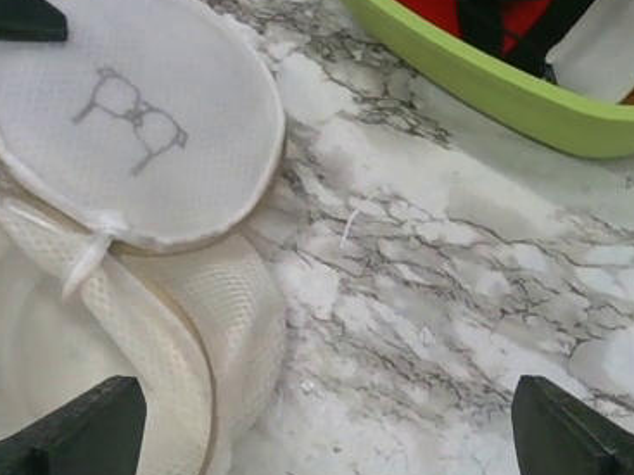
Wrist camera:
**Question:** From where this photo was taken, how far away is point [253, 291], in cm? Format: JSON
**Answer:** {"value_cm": 37.7}

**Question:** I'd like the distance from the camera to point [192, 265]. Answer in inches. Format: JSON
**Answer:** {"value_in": 14.7}

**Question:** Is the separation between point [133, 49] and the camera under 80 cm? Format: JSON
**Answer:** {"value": true}

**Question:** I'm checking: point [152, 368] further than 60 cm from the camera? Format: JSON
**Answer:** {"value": false}

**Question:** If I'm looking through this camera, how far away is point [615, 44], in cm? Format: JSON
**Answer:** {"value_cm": 39.5}

